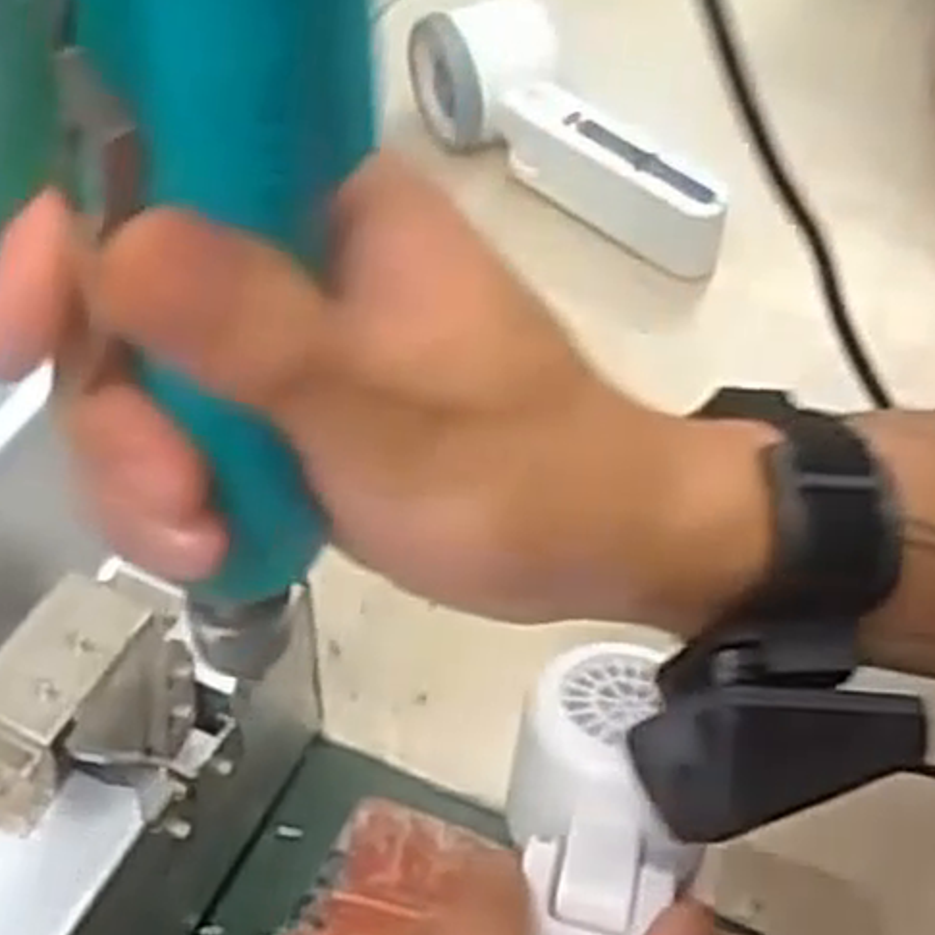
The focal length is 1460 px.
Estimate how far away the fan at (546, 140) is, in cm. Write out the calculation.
Endpoints: (409, 32), (726, 216)
Actual size: about 15.4 cm
Size in pixels = sqrt((726 - 409)^2 + (216 - 32)^2) = 367 px
Depth = focal length * actual size / size in pixels = 1460 * 15.4 / 367 = 61.3 cm
